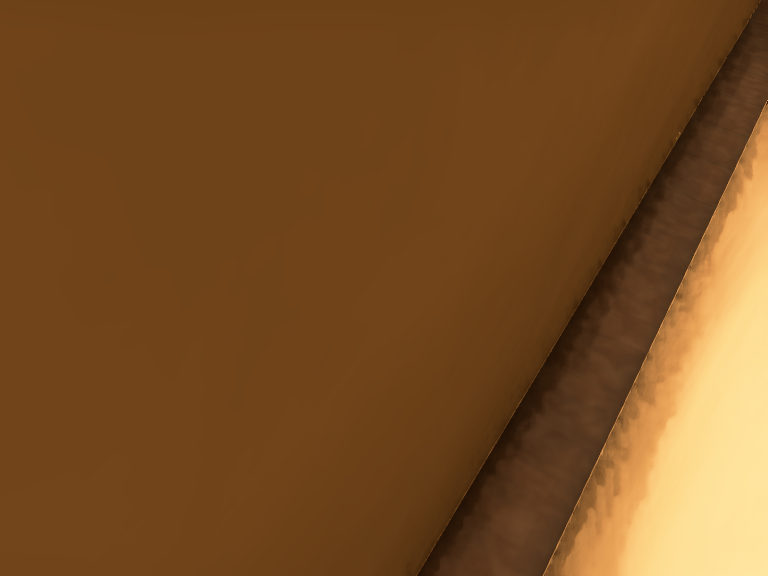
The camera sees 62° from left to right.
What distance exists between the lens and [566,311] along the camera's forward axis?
1.205 metres

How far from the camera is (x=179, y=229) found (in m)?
0.148

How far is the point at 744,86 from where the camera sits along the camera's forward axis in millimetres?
1982

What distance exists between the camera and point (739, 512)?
264mm

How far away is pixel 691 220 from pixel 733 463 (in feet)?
4.649

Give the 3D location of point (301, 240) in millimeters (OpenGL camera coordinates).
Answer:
(-26, 15, -200)

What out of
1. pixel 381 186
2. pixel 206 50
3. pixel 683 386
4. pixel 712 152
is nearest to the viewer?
pixel 206 50

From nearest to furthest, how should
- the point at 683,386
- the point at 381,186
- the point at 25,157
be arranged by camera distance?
the point at 25,157 < the point at 381,186 < the point at 683,386

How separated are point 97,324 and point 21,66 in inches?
2.31

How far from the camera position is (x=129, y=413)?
16.4cm

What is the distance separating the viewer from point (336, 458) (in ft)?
1.121

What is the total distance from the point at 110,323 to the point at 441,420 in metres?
0.454

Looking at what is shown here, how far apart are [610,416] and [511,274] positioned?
785 mm

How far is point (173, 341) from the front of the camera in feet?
0.545

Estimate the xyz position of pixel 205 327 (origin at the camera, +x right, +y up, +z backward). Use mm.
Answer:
(-49, -11, -176)

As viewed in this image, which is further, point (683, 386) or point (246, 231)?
point (683, 386)

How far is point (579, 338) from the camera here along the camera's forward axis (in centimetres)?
132.6

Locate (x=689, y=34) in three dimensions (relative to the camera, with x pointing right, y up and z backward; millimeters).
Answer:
(416, 345, -871)

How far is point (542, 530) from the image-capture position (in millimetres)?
1064

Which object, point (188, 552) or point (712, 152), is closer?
point (188, 552)

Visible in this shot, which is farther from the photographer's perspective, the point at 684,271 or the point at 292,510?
the point at 684,271

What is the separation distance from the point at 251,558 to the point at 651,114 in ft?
2.790

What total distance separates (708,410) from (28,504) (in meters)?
0.415
